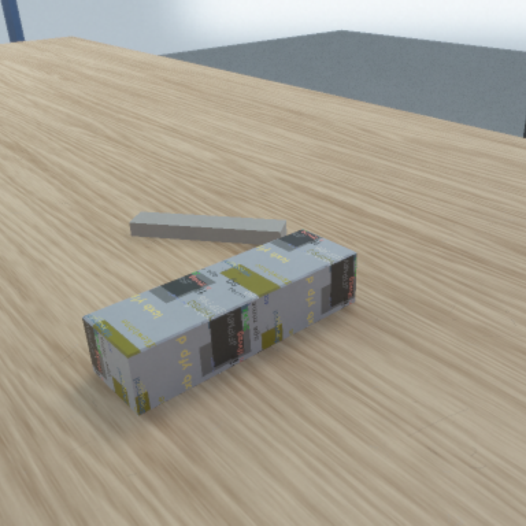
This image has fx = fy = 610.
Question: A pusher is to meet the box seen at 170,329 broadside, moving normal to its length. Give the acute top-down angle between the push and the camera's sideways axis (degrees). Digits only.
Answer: 52

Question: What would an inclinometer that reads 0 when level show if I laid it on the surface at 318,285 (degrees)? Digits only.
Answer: 90

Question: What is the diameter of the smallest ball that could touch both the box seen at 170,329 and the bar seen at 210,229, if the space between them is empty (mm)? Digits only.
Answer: 40

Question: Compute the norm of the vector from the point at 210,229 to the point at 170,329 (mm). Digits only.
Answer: 140

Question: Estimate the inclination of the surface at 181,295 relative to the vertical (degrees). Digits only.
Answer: 90

